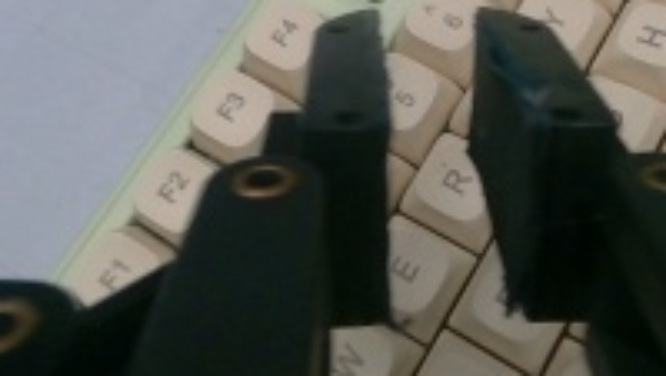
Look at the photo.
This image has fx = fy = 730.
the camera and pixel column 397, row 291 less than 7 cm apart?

no

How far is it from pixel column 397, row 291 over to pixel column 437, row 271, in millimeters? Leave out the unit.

8

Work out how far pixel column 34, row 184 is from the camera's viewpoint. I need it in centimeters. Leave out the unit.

20.3

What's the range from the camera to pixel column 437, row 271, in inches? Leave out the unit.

5.1

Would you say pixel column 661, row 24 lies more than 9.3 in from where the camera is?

no

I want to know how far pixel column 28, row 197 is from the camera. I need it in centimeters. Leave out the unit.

20.3

